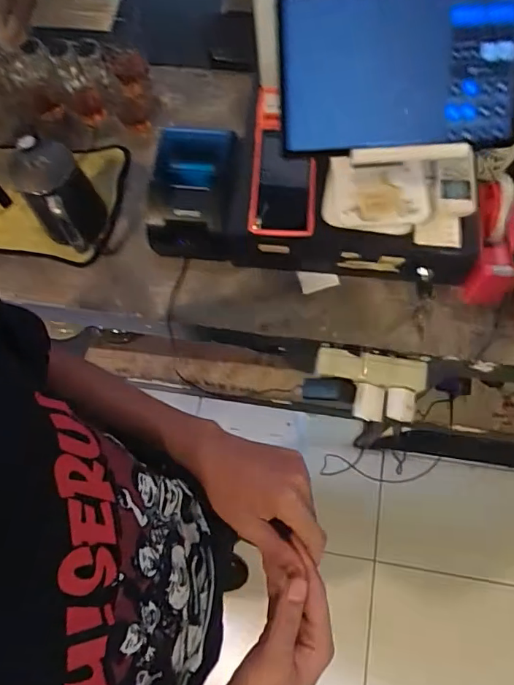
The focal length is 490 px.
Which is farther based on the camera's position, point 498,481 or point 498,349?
point 498,481

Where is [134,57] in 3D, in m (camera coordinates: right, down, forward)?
(-0.207, -0.481, 0.838)

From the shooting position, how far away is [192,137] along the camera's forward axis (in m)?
0.730

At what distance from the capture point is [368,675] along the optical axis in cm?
145.9

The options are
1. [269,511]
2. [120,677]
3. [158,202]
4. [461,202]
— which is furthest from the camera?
[158,202]

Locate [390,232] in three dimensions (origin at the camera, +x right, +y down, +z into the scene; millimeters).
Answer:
(175, -145, 649)

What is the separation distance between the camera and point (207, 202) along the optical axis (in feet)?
2.358

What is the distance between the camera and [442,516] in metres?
1.559

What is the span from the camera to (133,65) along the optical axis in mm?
832

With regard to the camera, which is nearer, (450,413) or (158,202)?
(158,202)

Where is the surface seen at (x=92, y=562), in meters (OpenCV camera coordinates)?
(-0.091, 0.122, 0.273)

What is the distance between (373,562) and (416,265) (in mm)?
1074

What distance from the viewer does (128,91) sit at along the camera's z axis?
2.749 feet

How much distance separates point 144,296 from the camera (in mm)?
743

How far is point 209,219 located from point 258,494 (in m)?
0.436

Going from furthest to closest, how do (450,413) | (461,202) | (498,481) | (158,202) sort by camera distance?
(498,481) > (450,413) > (158,202) > (461,202)

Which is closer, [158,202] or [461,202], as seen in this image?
[461,202]

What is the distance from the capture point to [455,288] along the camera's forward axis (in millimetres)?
716

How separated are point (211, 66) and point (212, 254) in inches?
15.20

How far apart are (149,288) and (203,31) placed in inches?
19.25

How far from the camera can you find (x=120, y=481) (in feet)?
1.068

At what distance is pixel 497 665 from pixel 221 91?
1.635m

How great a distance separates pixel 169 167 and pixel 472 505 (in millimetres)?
1376
